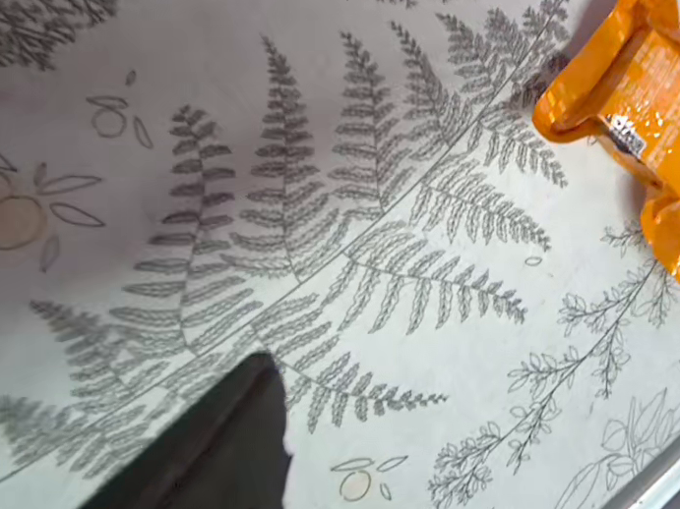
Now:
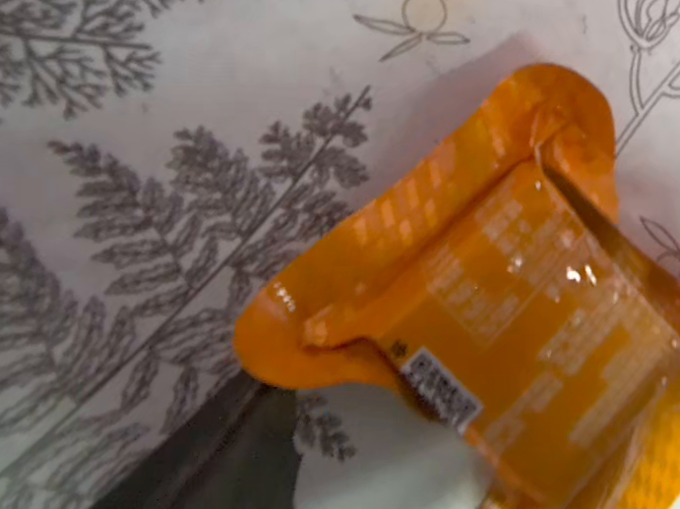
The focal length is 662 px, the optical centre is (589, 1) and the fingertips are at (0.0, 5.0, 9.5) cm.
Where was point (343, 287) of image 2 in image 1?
[565, 88]
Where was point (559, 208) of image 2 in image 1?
[661, 49]
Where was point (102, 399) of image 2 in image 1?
[459, 146]
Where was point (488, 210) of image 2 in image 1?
[634, 50]
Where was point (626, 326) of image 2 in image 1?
out of view
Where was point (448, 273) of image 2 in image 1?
[623, 82]
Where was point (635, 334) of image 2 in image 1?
out of view
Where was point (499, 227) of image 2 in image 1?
[640, 58]
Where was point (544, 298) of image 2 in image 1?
[665, 91]
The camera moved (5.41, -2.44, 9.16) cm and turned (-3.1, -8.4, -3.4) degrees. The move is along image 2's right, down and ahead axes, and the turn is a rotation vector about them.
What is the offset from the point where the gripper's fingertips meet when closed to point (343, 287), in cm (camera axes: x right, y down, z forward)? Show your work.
In image 1: (565, 88)
Lens distortion: small
Corrected for the turn = (565, 88) rotated by (3.1, 8.4, 3.4) degrees = (658, 53)
Parallax in x = 658 - 343 = 315 px
Pixels from centre = 658 - 589 = 69 px
Depth = (focal length * move right - pixels from centre * move ahead) / parallax = (662 * 5.41 - 69 * 9.16) / 315 = (3581.42 - 632.04) / 315 = 2949.38 / 315 = 9.4 cm
Right of the camera ~ -3.5 cm
Down from the camera ~ 3.8 cm
From the fingertips = (right, down, depth) - fingertips = (-3.5, 3.8, 9.4) - (0.0, 5.0, 9.5) = (-3.5, -1.2, -0.1) cm
Would closing now pinch that exact spot? maybe
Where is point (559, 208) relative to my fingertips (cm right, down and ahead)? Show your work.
In image 1: (661, 49)
Lens distortion: small
Corrected for the turn = (661, 49) rotated by (3.1, 8.4, 3.4) degrees = (759, 21)
Parallax in x = 759 - 559 = 200 px
Pixels from centre = 759 - 589 = 170 px
Depth = (focal length * move right - pixels from centre * move ahead) / parallax = (662 * 5.41 - 170 * 9.16) / 200 = (3581.42 - 1557.2) / 200 = 2024.22 / 200 = 10.1 cm
Right of the camera ~ -0.5 cm
Down from the camera ~ 3.0 cm
From the fingertips = (right, down, depth) - fingertips = (-0.5, 3.0, 10.1) - (0.0, 5.0, 9.5) = (-0.5, -2.0, 0.6) cm
Would closing now pinch that exact spot? maybe
